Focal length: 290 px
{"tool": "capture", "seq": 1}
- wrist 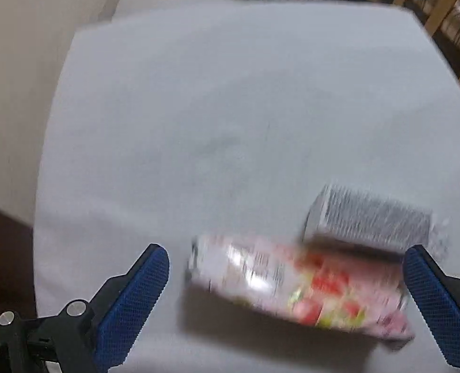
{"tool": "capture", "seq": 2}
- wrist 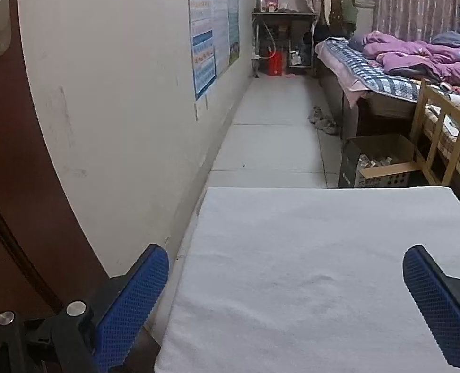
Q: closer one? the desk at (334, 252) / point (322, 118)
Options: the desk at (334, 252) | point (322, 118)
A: the desk at (334, 252)
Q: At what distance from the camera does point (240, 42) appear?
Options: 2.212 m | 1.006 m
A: 2.212 m
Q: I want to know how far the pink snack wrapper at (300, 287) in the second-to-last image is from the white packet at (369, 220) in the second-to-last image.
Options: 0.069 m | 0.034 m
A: 0.069 m
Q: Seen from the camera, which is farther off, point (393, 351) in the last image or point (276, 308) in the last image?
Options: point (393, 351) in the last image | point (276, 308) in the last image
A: point (276, 308) in the last image
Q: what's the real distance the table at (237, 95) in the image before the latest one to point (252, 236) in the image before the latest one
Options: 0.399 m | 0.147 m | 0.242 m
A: 0.147 m
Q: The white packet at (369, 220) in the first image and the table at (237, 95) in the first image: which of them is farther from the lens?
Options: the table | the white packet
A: the table
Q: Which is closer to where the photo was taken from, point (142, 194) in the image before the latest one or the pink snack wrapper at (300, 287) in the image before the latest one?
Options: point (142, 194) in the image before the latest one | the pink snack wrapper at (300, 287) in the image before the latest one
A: the pink snack wrapper at (300, 287) in the image before the latest one
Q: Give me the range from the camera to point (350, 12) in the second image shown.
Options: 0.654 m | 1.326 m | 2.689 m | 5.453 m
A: 2.689 m
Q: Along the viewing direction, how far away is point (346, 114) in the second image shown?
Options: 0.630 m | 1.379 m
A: 1.379 m
